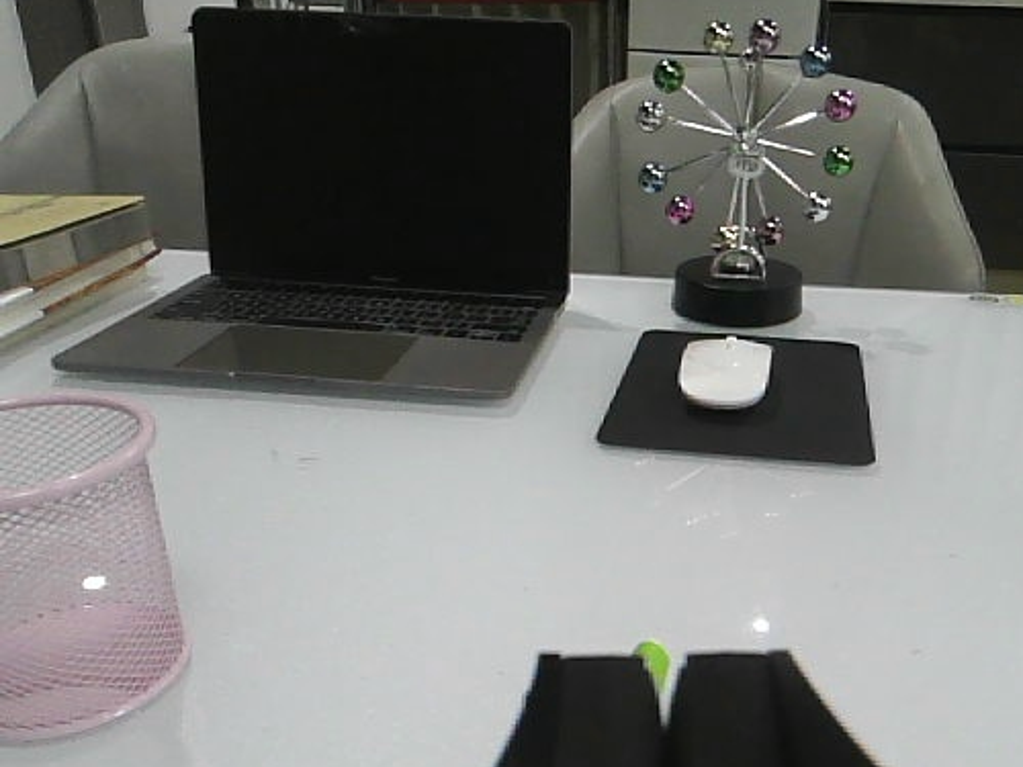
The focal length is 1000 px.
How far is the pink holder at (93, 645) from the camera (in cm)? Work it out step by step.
True size: about 12.4 cm
Edge pixels: (94, 395), (94, 725)
Size in the image = 725 - 395 = 330 px
Distance from the camera = focal length * true size / size in the image = 1000 * 12.4 / 330 = 37.6 cm
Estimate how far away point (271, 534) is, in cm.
48.9
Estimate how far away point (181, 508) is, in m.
0.510
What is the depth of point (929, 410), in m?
0.647
